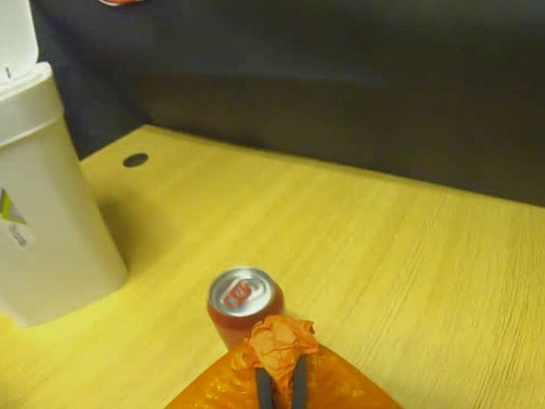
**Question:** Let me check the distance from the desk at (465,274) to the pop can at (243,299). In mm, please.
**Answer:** 264 mm

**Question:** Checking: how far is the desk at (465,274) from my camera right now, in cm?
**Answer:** 36.7 cm

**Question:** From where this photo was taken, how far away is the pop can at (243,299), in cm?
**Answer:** 25.2 cm

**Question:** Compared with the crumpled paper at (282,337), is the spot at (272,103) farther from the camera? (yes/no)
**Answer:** yes

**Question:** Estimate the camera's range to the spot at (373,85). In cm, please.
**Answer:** 41.4 cm

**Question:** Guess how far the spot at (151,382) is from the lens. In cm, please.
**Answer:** 29.6 cm

